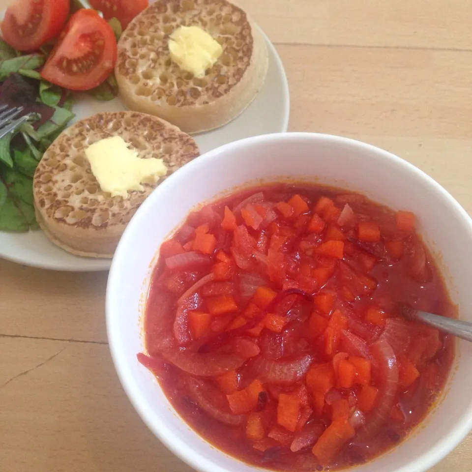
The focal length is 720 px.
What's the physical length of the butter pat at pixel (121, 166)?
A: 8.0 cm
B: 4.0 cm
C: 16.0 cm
B
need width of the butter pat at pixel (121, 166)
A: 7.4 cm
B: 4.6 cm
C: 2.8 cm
C
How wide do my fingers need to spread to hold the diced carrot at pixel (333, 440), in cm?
0.9 cm
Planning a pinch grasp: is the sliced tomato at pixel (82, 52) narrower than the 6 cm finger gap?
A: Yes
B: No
A
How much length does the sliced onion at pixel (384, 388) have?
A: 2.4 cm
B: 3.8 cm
B
